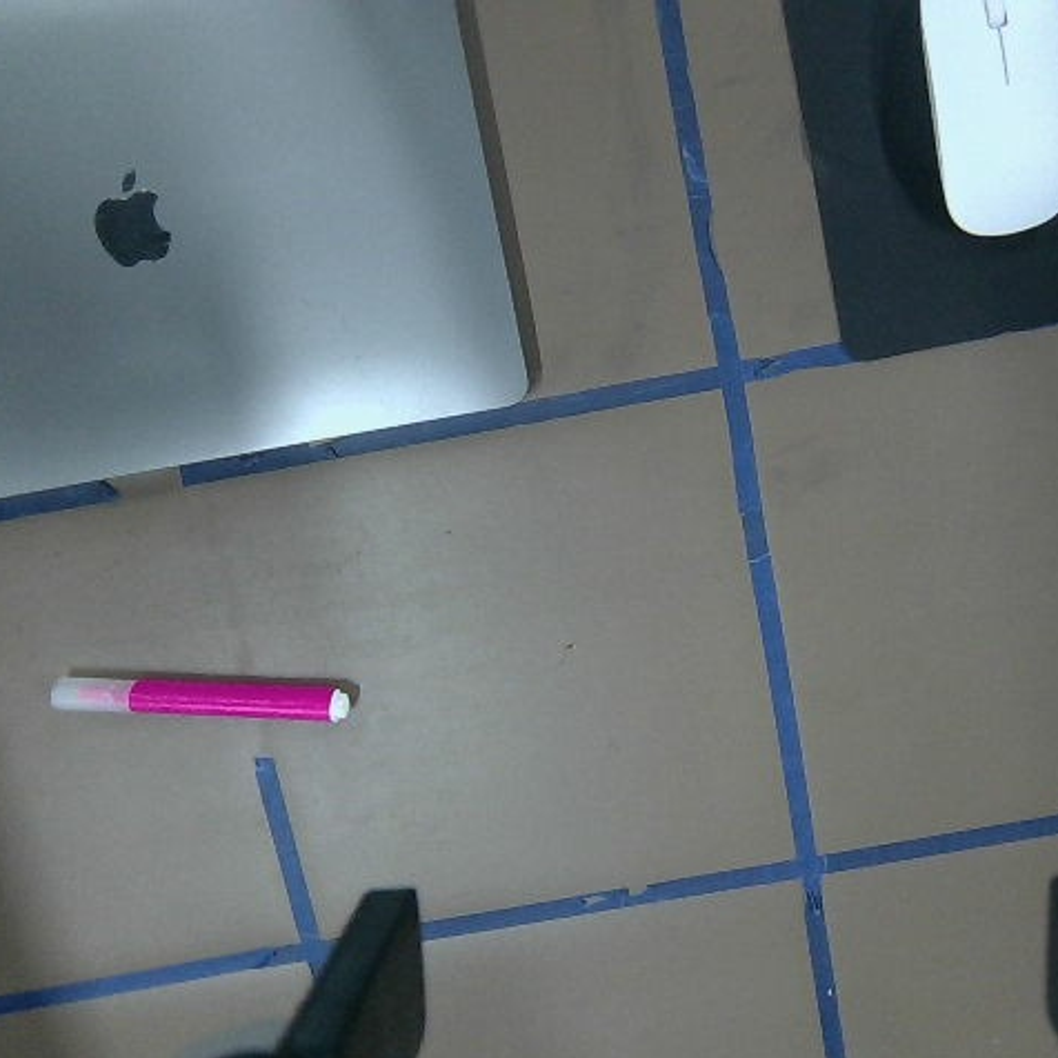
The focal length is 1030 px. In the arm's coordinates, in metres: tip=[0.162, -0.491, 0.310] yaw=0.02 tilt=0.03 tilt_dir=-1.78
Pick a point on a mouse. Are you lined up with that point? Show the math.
Mouse: at (999, 65)
Spot straight below the gripper: (684, 575)
Error right in the image: about 0.130 m
Error up in the image: about 0.211 m
Image right, in the arm's axes = (cos(yaw), sin(yaw)) = (cos(0.02), sin(0.02)) = (1.000, 0.020)
Image up, in the arm's axes = (-sin(yaw), cos(yaw)) = (-0.020, 1.000)
Move = error right * image right + error up * image up = 0.130 * (1.000, 0.020) + 0.211 * (-0.020, 1.000) = (0.126, 0.214) m
Goal = tip + move = (0.162, -0.491) + (0.126, 0.214) = (0.288, -0.277) m
Length of the move = sqrt(0.126^2 + 0.214^2) = 0.248 m
Lined up (within 0.02 m)? 0.248 >= 0.02, so no
